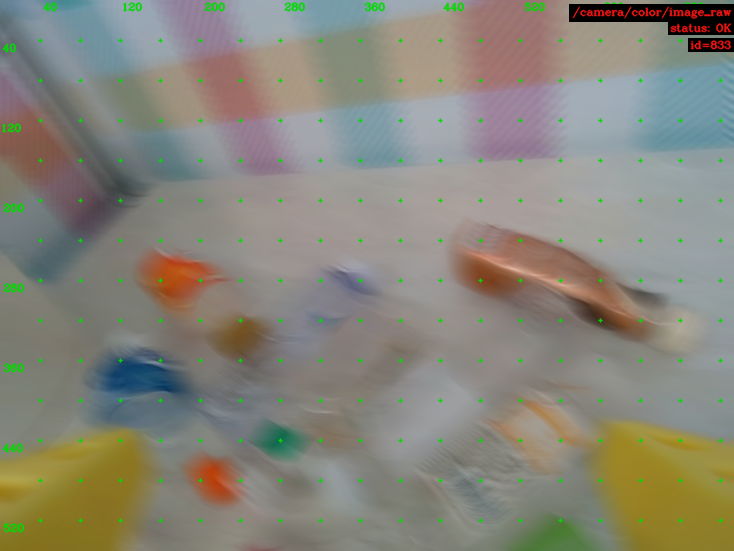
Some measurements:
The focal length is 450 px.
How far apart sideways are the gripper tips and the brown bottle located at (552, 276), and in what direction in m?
0.133 m to the right
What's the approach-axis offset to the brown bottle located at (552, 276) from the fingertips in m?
approx. 0.220 m
